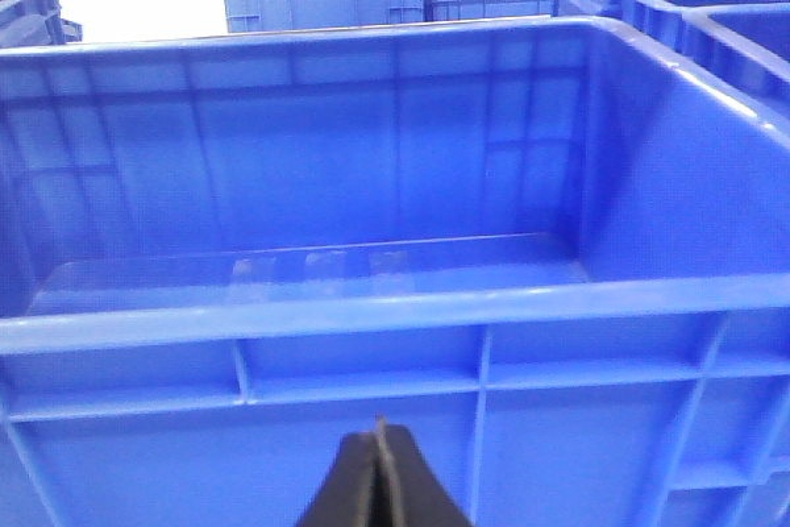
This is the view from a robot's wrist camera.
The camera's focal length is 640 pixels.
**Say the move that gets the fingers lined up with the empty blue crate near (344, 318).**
Left by 0.008 m, then up by 0.010 m

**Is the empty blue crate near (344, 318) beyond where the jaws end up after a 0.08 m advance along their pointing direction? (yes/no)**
No

